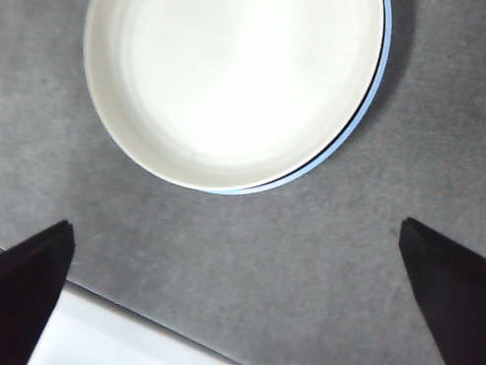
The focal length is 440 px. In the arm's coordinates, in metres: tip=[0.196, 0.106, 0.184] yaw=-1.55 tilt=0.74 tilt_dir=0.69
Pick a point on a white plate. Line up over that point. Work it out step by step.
White plate: at (235, 35)
Spot straight below the gripper: (372, 222)
Gap right in the image ≈ -0.085 m
Gap up in the image ≈ 0.127 m
Image right, in the arm's axes = (cos(yaw), sin(yaw)) = (cos(-1.55), sin(-1.55)) = (0.021, -1.000)
Image up, in the arm's axes = (-sin(yaw), cos(yaw)) = (1.000, 0.021)
Move = gap right × image right + gap up × image up = -0.085 × (0.021, -1.000) + 0.127 × (1.000, 0.021) = (0.125, 0.088) m
New position = tip + move = (0.196, 0.106) + (0.125, 0.088) = (0.321, 0.194) m
Distance to move = √(0.125² + 0.088²) = 0.153 m
Lined up before the move (within 0.02 m)? 0.153 ≥ 0.02, so no
